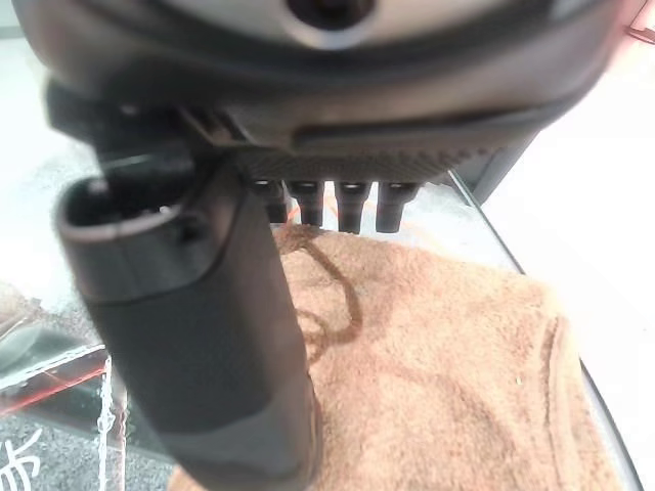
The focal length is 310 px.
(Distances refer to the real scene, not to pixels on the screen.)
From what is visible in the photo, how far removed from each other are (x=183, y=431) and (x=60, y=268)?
233 mm

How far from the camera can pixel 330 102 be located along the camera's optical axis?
0.164 ft

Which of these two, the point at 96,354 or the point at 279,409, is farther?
the point at 96,354

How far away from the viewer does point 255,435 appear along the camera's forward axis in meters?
0.066

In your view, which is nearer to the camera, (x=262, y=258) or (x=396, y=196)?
(x=262, y=258)

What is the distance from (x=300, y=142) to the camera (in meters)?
0.058

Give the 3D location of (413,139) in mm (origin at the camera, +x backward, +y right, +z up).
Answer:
(-58, 16, 22)

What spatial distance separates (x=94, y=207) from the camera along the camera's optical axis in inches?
1.97

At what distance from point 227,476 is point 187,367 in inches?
1.34

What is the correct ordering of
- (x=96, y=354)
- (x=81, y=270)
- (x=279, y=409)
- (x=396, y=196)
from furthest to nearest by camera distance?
(x=96, y=354), (x=396, y=196), (x=279, y=409), (x=81, y=270)

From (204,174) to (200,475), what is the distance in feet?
0.217

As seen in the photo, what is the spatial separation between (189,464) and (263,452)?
1.6cm

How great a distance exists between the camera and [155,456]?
0.142 metres

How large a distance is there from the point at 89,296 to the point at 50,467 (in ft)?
0.472

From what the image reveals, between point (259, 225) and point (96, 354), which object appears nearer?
point (259, 225)

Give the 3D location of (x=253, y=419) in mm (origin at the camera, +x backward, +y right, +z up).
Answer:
(-63, -15, -34)

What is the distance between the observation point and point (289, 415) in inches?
2.91

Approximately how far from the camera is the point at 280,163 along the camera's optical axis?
0.218 ft

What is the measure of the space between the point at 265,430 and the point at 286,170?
5.8 cm

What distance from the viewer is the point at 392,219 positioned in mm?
182

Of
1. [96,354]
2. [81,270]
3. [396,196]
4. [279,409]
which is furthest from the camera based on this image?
[96,354]

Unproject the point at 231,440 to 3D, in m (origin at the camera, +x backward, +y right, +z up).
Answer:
(-0.064, -0.020, -0.038)

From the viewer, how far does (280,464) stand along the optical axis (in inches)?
3.10
